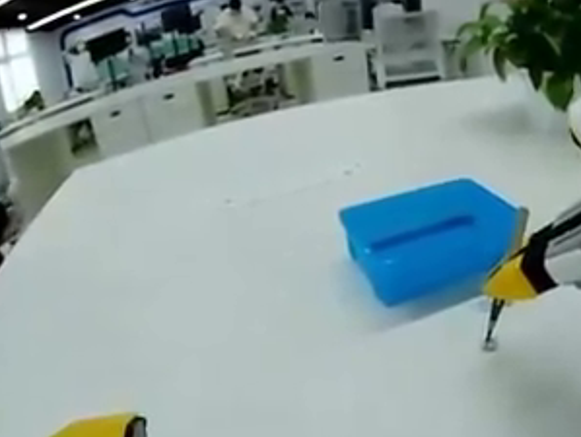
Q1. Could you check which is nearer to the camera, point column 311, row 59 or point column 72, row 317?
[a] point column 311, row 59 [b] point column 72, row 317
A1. b

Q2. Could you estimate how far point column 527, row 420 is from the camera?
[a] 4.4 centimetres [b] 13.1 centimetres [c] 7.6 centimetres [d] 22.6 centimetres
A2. d

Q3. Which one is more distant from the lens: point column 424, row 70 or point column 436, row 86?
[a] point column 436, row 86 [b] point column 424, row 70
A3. b

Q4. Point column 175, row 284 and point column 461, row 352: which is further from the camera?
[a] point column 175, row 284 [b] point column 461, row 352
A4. a

